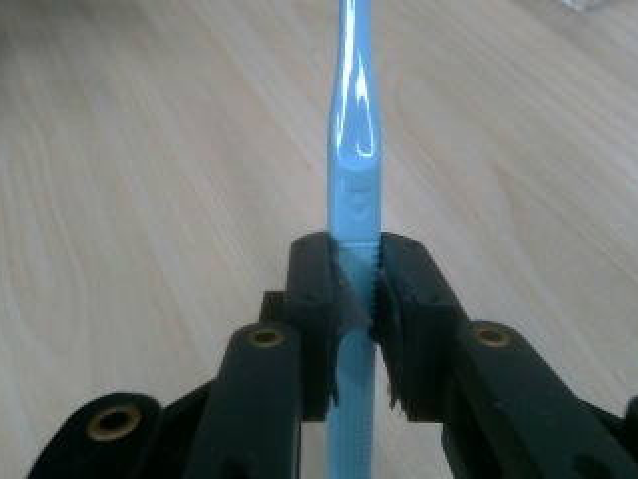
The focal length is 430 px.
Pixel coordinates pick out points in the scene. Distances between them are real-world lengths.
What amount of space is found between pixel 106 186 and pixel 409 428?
0.17 m

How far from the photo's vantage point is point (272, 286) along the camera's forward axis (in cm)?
17.8

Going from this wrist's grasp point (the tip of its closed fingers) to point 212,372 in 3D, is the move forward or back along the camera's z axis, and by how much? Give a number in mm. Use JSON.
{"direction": "forward", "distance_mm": 53}

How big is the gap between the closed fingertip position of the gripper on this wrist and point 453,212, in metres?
0.09

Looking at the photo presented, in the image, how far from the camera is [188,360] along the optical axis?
0.552 feet

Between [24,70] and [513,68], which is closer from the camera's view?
[513,68]

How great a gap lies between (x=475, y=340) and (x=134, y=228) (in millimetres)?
168

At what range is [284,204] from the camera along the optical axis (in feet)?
0.64

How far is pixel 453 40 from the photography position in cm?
23.0

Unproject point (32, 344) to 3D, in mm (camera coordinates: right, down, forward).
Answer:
(-118, 43, 175)

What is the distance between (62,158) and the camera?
0.706ft

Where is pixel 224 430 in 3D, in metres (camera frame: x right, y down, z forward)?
(-0.011, 0.023, 0.052)

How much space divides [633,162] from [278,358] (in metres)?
0.20

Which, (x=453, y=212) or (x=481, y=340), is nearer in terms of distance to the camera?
(x=481, y=340)

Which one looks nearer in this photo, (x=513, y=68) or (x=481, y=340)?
(x=481, y=340)

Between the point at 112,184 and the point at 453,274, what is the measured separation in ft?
0.53

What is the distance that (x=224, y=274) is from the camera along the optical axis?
0.18 meters

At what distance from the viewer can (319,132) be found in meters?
0.21

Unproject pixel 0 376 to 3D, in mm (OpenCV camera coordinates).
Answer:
(-127, 55, 170)

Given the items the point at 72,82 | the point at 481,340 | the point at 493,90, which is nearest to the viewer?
the point at 481,340

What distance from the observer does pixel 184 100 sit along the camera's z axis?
0.741 ft

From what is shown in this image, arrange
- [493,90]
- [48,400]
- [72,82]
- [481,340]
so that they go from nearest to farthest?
[481,340] → [48,400] → [493,90] → [72,82]

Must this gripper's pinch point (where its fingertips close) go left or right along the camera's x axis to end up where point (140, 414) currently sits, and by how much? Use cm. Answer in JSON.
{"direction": "left", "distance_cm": 3.2}

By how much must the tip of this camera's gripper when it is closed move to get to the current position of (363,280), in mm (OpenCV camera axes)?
(2, 0, -24)

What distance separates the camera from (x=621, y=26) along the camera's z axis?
22.4 cm

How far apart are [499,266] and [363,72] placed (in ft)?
0.40

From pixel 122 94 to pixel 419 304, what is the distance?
0.719 ft
